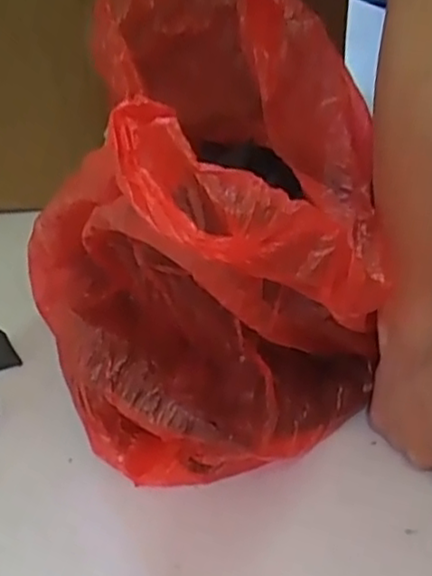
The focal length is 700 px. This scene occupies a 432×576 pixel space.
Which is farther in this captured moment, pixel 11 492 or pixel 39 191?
pixel 39 191

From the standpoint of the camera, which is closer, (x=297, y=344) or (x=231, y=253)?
(x=231, y=253)

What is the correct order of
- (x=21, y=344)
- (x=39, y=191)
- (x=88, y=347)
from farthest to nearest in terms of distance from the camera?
(x=39, y=191)
(x=21, y=344)
(x=88, y=347)

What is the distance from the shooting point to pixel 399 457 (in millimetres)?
458

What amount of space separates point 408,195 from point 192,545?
241mm

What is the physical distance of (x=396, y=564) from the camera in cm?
40.3

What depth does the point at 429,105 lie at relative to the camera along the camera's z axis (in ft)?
1.569

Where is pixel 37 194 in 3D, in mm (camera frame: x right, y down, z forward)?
(-179, -93, 707)

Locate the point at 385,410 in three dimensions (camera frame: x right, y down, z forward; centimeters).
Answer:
(11.0, 7.9, 45.1)

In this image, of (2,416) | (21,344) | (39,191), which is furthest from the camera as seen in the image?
(39,191)

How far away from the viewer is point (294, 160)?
457mm

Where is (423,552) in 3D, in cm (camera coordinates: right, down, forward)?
(12.3, 15.7, 40.9)

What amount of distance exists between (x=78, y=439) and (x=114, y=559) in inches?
3.76

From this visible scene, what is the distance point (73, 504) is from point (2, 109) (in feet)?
1.302

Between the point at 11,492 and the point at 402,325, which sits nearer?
the point at 402,325

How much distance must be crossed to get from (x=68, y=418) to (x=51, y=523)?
0.272 feet

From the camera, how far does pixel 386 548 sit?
0.410m

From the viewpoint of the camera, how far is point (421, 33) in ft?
1.278

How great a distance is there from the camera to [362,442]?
1.547 ft

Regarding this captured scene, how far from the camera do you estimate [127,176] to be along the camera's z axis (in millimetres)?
280

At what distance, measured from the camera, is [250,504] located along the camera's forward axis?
436 millimetres

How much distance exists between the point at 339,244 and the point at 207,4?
30.9 cm

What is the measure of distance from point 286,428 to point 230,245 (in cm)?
21.7
